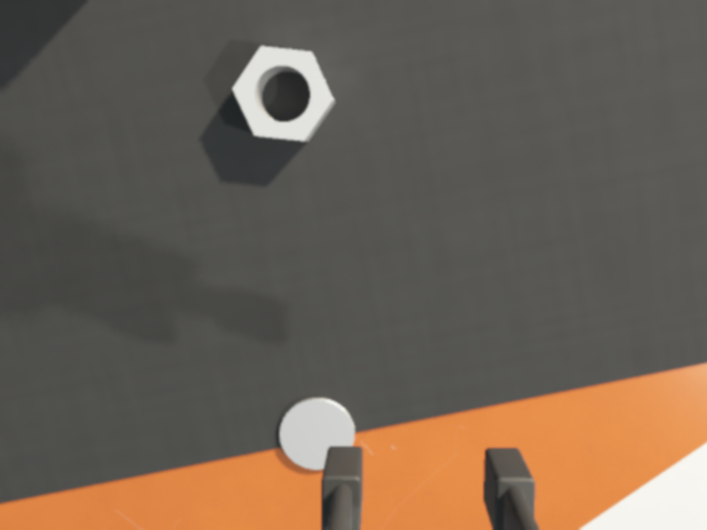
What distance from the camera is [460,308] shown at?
220 mm

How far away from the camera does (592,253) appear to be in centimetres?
21.6

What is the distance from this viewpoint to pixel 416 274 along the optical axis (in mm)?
218

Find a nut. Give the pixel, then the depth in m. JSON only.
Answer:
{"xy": [259, 77], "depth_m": 0.196}

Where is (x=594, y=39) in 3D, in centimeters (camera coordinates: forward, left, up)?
(20.5, -7.6, 7.1)

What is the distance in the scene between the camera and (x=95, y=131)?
0.698 ft

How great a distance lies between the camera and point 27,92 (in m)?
0.211

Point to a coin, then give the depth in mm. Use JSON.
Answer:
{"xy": [315, 430], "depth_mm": 225}

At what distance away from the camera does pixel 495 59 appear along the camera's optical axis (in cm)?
20.7

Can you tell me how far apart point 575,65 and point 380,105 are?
0.063m

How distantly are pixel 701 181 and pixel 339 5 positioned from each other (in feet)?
0.426

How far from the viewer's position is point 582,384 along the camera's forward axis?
22.4 cm

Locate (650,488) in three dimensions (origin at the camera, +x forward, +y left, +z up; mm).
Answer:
(1093, -500, -376)

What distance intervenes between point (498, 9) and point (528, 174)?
52mm

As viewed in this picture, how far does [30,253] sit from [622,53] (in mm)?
200

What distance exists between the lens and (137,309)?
222 mm
